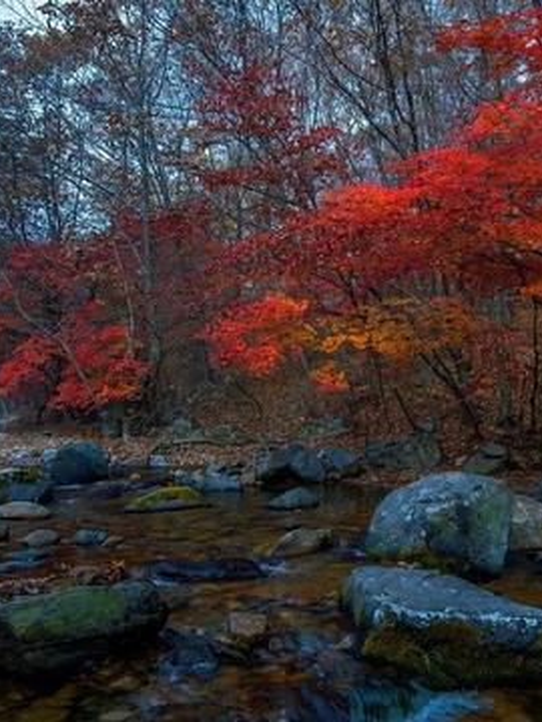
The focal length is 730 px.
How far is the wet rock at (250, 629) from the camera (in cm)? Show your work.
Edges: (226, 629), (269, 629)
Physical size: about 33.4 cm
Apparent size = 269 - 226 = 43 px
Distance = focal length * physical size / apparent size = 730 * 33.4 / 43 = 567.0 cm
